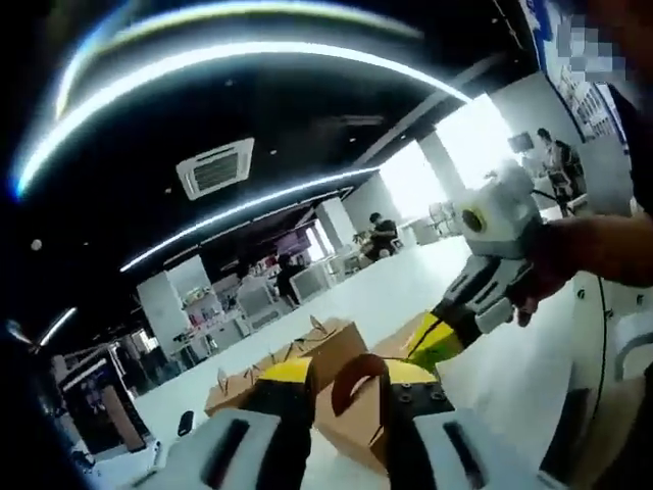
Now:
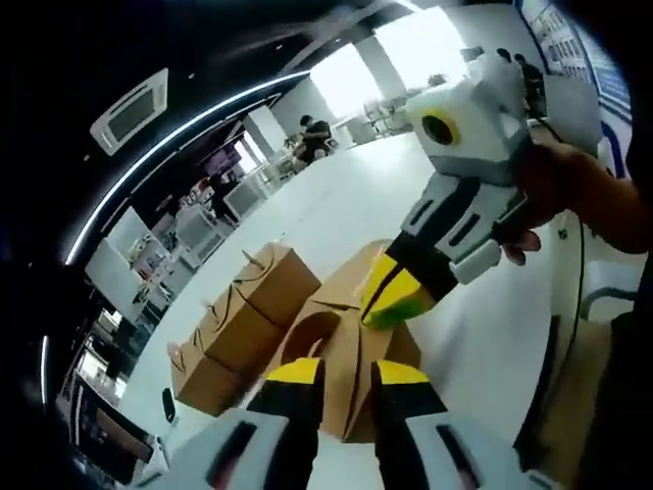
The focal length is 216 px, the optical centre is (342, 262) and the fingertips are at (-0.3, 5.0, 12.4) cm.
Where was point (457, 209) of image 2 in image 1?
[484, 279]
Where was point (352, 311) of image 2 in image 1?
[395, 360]
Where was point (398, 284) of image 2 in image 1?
[437, 331]
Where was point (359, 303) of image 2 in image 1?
[405, 352]
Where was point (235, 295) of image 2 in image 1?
[295, 349]
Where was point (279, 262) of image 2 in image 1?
[340, 330]
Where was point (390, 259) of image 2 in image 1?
[433, 317]
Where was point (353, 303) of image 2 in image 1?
[399, 355]
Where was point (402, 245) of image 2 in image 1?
[443, 307]
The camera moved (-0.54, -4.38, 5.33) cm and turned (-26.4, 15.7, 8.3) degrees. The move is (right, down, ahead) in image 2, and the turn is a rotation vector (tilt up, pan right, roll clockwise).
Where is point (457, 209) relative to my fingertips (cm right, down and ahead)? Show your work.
Same point in image 1: (484, 279)
Lens distortion: too large to triangulate
Estimated depth ≈ 13.1 cm
Right of the camera ≈ 8.0 cm
Down from the camera ≈ -3.6 cm
Offset = (right, down, depth) - fingertips = (8.0, -3.6, 13.1) - (-0.3, 5.0, 12.4) = (8.3, -8.6, 0.7) cm
Would the fingertips close on that exact spot? no
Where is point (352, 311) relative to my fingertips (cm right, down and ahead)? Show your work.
Same point in image 1: (395, 360)
Lens distortion: too large to triangulate
Estimated depth ≈ 16.5 cm
Right of the camera ≈ 0.8 cm
Down from the camera ≈ 3.9 cm
Offset = (right, down, depth) - fingertips = (0.8, 3.9, 16.5) - (-0.3, 5.0, 12.4) = (1.1, -1.1, 4.1) cm
Would the fingertips close on that exact spot? no
